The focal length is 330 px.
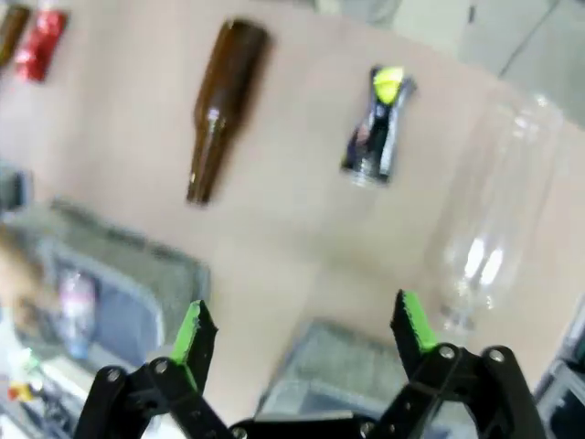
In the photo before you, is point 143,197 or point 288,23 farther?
point 143,197

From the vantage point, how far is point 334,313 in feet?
1.180

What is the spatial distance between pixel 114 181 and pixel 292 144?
0.236 metres

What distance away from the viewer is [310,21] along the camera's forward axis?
31.7 centimetres

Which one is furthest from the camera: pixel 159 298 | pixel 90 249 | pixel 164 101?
pixel 164 101

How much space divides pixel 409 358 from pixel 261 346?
29.7cm

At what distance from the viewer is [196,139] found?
325 mm

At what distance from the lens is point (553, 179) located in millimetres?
294

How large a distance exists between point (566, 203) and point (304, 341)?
0.342 m

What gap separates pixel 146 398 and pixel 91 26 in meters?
0.512

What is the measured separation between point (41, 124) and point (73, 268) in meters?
0.241

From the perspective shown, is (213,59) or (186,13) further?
(186,13)

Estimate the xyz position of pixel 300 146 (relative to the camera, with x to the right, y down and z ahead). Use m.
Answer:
(0.008, -0.083, 0.340)

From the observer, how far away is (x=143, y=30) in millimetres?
350

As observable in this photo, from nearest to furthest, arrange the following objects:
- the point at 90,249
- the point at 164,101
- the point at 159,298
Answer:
1. the point at 159,298
2. the point at 90,249
3. the point at 164,101

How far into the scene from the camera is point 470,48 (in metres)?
1.011

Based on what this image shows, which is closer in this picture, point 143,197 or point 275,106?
point 275,106

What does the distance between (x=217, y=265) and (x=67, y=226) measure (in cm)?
20.0

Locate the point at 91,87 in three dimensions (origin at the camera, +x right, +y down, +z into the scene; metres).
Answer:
(-0.279, -0.194, 0.375)

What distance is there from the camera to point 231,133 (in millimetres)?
335

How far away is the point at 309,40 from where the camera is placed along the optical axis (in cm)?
32.1

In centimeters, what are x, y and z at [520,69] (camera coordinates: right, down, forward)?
(88.7, -61.1, 97.7)

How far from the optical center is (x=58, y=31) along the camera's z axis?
0.362 m
